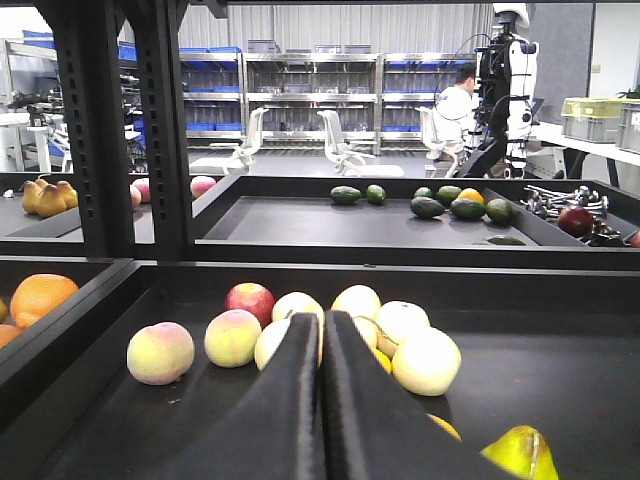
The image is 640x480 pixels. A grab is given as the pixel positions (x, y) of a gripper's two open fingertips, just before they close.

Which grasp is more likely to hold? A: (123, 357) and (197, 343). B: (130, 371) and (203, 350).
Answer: A

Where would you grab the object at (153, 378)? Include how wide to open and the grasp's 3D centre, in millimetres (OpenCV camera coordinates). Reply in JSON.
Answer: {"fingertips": [[126, 363], [196, 341]], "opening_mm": 90, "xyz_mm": [-198, 163, 637]}

